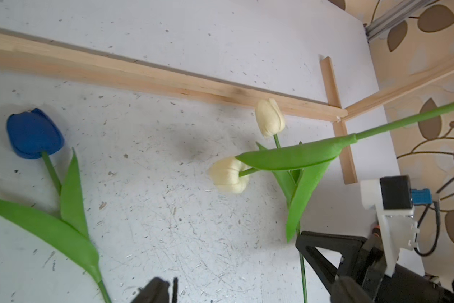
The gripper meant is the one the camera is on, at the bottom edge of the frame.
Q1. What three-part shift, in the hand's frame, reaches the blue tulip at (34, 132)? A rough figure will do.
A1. Left 8 inches / up 0 inches / forward 5 inches

